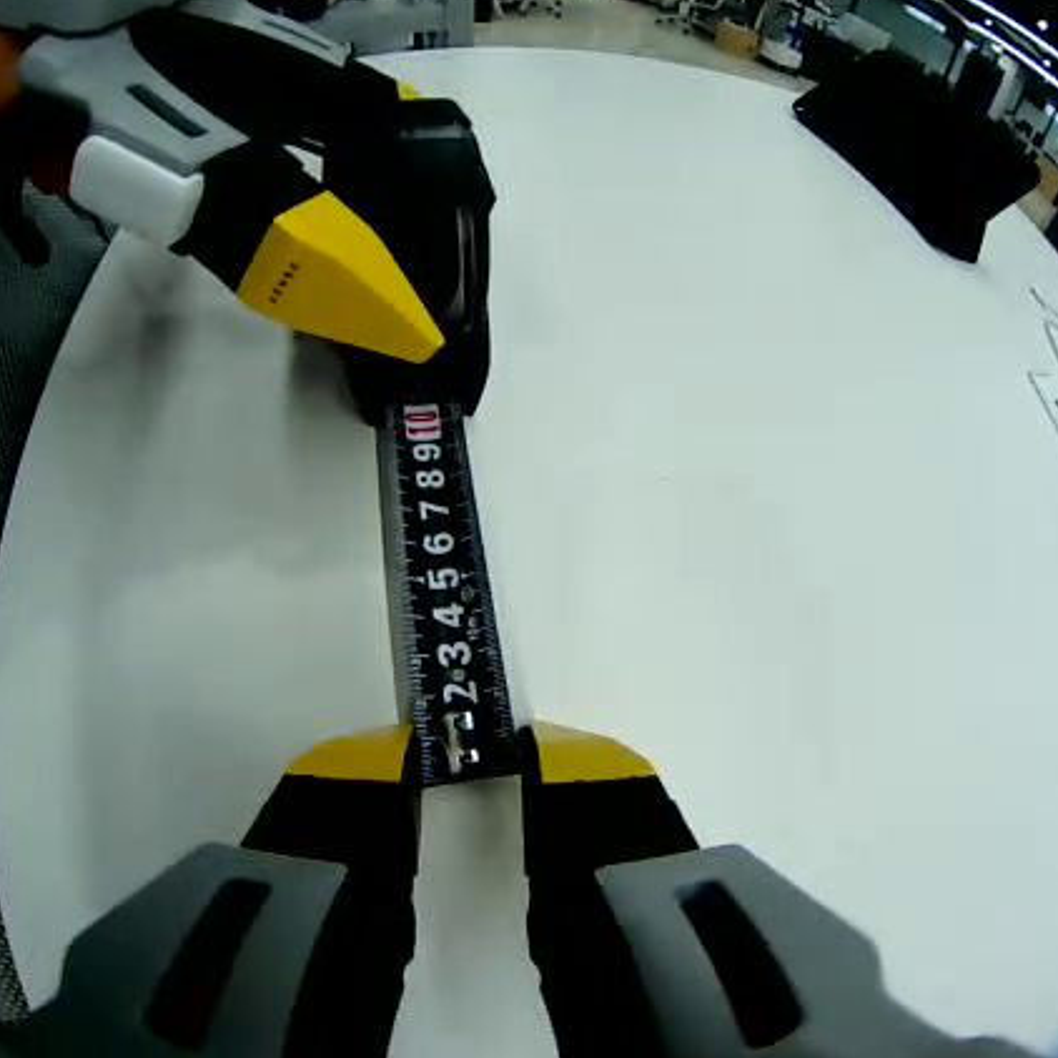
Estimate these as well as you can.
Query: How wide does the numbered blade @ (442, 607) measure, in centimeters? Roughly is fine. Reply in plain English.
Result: The true width of the numbered blade @ (442, 607) is 2 cm.
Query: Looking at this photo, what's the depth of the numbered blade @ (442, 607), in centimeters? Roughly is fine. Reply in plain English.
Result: The estimated depth of the numbered blade @ (442, 607) from the camera is 12 cm.
